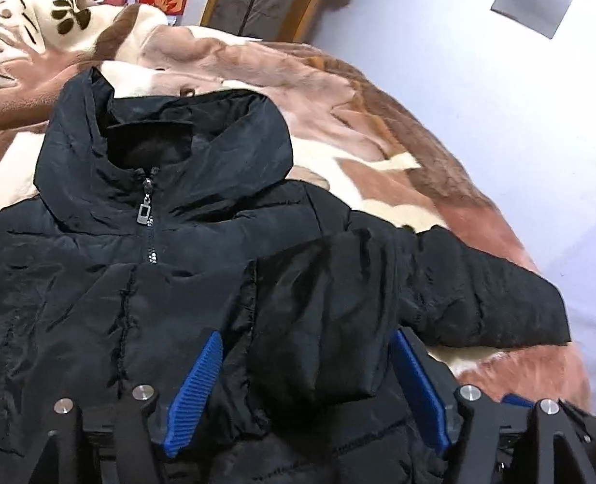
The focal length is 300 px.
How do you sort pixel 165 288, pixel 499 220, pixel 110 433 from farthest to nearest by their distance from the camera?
1. pixel 499 220
2. pixel 165 288
3. pixel 110 433

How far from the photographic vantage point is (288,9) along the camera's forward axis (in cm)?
231.8

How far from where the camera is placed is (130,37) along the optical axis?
1.558 feet

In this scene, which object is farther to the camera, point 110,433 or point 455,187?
point 455,187

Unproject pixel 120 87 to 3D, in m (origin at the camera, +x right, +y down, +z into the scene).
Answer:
(-0.312, -0.275, 0.404)

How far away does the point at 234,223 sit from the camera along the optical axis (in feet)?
0.903

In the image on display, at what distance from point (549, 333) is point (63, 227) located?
26.18 inches

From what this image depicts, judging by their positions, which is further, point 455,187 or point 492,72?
point 492,72

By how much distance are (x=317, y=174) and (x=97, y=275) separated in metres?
0.337

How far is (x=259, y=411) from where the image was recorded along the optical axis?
0.563ft

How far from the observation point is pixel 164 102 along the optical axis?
380 millimetres

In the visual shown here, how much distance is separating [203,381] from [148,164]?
24.4cm

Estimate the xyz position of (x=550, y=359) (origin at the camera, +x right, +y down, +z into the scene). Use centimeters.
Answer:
(41.5, 18.7, 32.6)

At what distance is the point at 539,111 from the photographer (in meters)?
0.829

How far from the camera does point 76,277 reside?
17.2cm

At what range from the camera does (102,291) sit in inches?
6.62

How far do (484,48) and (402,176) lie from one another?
1149mm

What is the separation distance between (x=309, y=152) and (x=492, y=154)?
1065 mm

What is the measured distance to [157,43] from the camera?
1.710 feet

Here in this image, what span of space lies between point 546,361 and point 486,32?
144.6 centimetres

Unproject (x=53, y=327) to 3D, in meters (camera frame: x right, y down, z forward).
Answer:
(-0.162, 0.054, 0.141)

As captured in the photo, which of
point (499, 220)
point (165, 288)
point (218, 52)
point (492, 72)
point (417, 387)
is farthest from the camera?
point (492, 72)

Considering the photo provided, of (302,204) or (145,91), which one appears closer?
(302,204)
